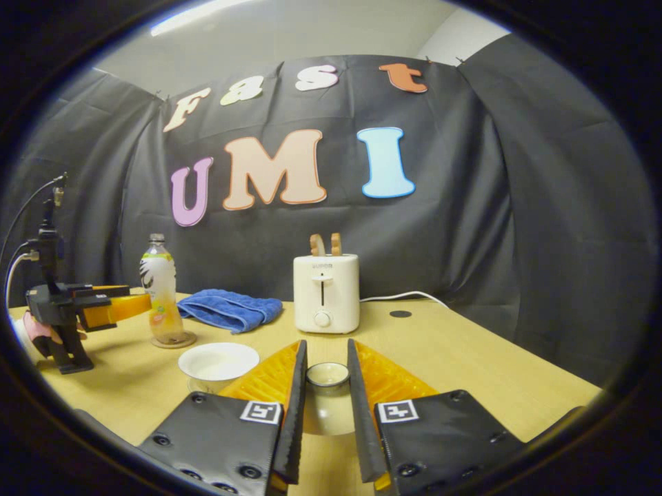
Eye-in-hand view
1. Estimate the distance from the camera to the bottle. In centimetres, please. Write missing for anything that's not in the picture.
30.5 cm
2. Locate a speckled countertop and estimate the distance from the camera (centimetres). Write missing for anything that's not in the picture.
missing
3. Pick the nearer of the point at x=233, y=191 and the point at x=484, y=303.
The point at x=484, y=303
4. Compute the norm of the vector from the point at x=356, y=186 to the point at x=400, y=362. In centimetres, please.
66.5 cm
